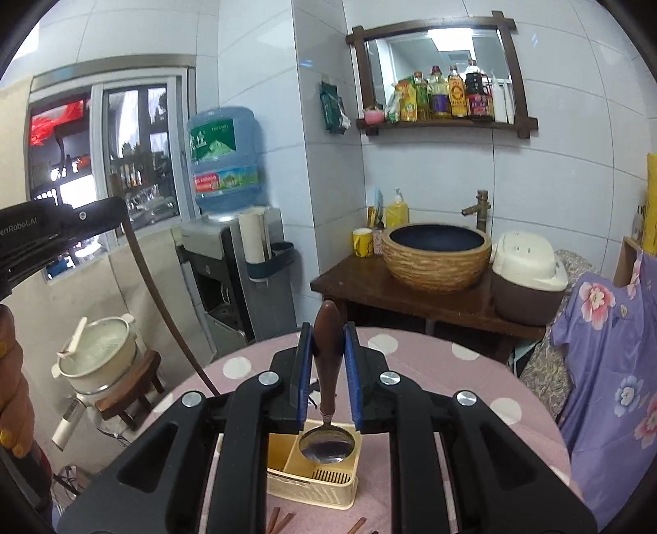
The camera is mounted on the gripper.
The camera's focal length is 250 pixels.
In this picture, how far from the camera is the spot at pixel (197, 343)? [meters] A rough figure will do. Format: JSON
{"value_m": 1.07}
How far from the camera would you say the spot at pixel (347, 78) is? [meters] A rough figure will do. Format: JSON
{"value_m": 0.91}
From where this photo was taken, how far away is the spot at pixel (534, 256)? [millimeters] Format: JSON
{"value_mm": 462}
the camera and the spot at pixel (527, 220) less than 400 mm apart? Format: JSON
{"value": false}
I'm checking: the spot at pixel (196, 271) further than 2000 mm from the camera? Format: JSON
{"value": false}
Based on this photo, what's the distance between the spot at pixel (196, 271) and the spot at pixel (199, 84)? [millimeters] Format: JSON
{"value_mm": 879}
